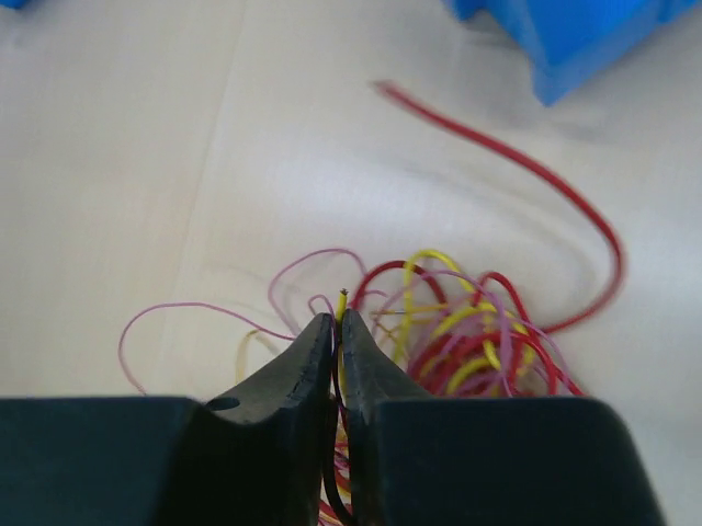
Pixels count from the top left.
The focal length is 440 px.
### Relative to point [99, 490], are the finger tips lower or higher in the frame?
The finger tips are higher in the frame.

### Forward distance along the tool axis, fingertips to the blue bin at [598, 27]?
Around 3.4 centimeters forward.

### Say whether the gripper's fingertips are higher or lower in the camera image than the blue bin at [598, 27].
The gripper's fingertips are lower in the camera image.

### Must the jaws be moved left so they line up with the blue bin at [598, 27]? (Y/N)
N.

